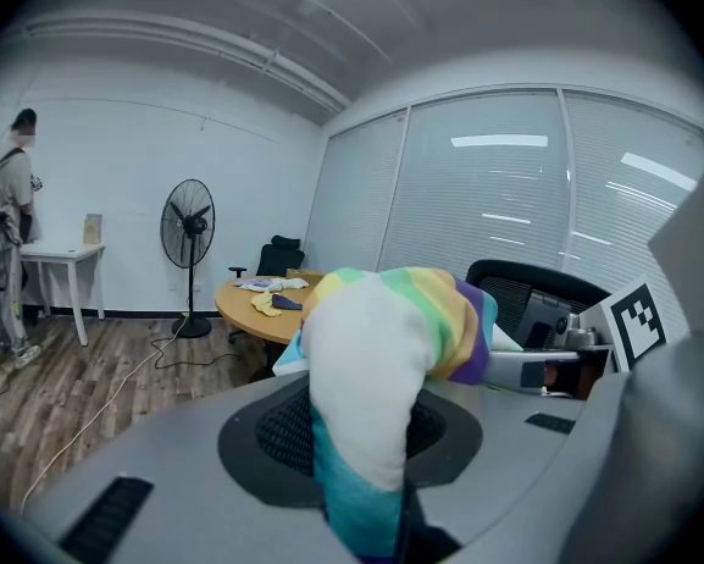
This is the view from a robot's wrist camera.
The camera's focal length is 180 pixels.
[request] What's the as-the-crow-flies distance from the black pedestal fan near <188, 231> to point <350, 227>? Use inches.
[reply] 55.6 in
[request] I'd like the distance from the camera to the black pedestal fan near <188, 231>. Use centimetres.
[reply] 120.4 cm
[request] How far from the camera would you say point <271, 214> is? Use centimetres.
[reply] 189.2 cm
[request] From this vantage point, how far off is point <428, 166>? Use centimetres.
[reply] 105.7 cm
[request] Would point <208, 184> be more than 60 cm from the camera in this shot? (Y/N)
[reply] Y
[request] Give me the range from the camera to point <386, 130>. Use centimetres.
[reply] 129.0 cm
